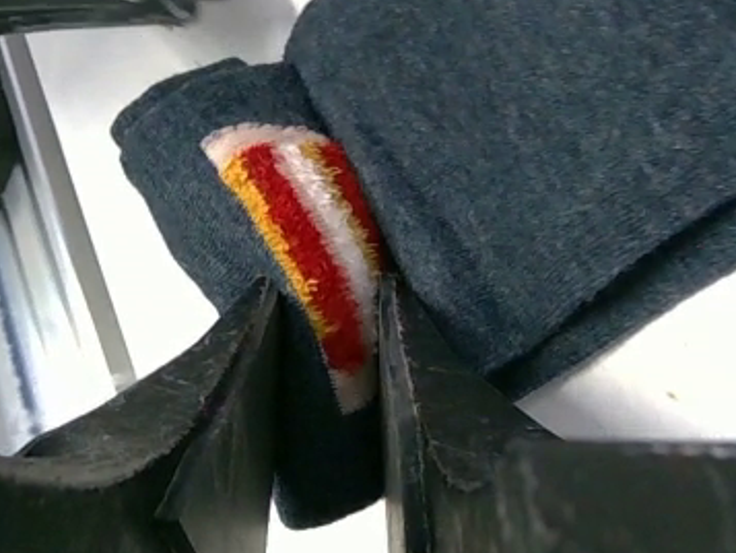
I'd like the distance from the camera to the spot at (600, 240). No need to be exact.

approx. 112mm

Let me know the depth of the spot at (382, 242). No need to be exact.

approx. 141mm

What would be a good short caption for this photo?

Gripper grasping folded dark fabric

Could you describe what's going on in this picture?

Two dark gripper fingers are closing around a piece of folded dark blue fabric with a red, white and yellow patch on it. More dark blue fabric lies beside it on a white surface, and a metallic edge runs along the left side.

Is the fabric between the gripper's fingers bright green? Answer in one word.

Navy.

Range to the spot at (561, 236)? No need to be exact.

approx. 117mm

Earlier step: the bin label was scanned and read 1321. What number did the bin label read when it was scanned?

The bin label read 1321.

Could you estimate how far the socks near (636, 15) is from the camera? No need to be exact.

approx. 104mm

